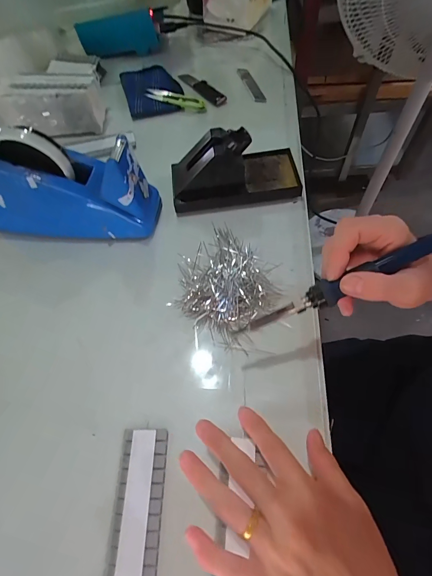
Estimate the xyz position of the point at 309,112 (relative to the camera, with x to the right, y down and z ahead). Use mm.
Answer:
(319, -595, 1096)

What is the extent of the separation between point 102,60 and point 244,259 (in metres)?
0.490

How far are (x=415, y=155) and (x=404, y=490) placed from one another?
1.334 meters

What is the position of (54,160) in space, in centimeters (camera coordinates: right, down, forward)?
(-16.8, -13.3, 33.5)

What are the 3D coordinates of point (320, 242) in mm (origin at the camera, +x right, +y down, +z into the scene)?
(408, -177, 1256)

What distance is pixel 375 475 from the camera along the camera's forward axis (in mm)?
360

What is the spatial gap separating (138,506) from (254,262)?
24.9 centimetres

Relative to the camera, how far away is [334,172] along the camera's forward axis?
137.8 centimetres

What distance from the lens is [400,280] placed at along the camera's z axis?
247 mm

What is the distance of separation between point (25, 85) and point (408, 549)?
0.735 meters

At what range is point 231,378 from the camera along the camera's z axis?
30.8 centimetres

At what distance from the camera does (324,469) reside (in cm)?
23.4

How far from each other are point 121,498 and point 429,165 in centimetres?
162.9

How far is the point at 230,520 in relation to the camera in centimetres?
20.2

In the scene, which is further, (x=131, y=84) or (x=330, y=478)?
(x=131, y=84)

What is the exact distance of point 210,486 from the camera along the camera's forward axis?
0.213 meters

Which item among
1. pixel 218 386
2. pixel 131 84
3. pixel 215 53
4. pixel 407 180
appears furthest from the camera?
pixel 407 180

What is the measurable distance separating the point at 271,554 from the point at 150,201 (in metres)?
0.350

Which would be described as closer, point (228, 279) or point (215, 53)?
point (228, 279)

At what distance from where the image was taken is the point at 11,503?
33.3cm

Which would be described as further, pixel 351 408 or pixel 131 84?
pixel 131 84

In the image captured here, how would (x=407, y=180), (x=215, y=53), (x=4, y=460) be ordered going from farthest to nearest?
(x=407, y=180), (x=215, y=53), (x=4, y=460)

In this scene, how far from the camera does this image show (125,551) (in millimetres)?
247
